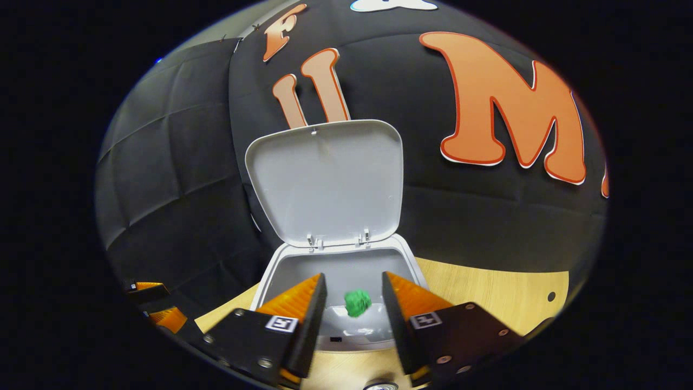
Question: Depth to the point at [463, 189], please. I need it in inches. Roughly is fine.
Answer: 14 in

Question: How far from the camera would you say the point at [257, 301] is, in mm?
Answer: 185 mm

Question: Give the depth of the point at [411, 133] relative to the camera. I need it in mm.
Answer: 358 mm

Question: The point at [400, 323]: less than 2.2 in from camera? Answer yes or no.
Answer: no

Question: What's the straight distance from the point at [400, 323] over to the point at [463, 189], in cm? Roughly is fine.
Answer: 39 cm

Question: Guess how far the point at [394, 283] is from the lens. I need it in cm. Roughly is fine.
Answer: 12 cm

